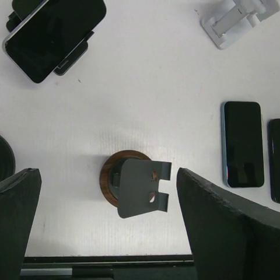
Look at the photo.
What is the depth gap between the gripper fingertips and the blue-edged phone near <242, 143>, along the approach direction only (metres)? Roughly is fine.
0.19m
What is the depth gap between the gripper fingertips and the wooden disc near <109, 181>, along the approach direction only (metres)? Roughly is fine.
0.12m
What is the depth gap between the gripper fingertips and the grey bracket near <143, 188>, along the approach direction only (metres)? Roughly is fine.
0.08m
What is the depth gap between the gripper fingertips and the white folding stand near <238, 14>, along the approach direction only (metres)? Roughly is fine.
0.29m
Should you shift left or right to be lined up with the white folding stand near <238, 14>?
right
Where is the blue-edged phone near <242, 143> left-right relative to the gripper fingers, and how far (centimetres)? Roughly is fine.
22cm to the right
